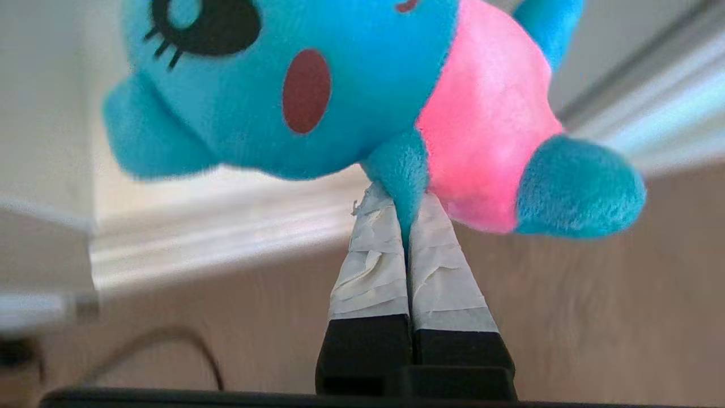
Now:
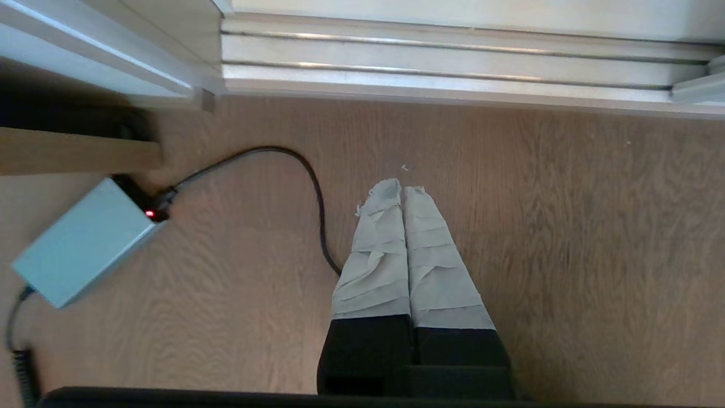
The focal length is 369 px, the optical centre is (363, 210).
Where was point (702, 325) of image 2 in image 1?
[651, 396]
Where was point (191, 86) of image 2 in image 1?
[61, 305]
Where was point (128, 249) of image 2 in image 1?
out of view
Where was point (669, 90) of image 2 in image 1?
hidden
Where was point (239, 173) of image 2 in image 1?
[130, 373]
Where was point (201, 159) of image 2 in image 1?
[88, 370]
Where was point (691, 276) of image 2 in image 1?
[613, 346]
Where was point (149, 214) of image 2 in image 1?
out of view
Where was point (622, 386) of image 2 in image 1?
out of view
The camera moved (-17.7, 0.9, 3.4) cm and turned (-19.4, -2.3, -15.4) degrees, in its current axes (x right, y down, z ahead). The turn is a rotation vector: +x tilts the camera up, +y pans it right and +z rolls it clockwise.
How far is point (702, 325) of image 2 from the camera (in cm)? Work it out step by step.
Match in image 1: (651, 396)
Lens distortion: small
Without the rotation = (651, 396) rotated by (19.4, 2.3, 15.4) degrees = (597, 324)
Parallax in x = 597 - 702 = -105 px
Pixels from centre = 597 - 363 = 234 px
Depth = (focal length * move right - pixels from centre * move ahead) / parallax = (369 * (-17.7) - 234 * 3.4) / (-105) = (-6531.3 - 795.6) / (-105) = -7326.9 / (-105) = 69.8 cm
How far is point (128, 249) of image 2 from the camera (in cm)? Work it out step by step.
Match in image 1: out of view, so can't triangulate
Estimated depth: about 56.3 cm
